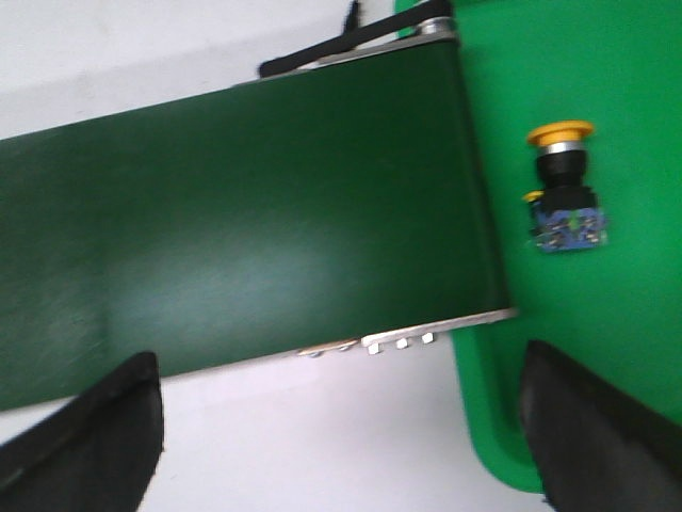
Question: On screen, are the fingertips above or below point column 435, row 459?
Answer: above

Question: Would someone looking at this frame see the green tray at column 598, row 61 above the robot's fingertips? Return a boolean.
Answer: true

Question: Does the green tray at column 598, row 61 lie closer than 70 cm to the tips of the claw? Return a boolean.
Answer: true

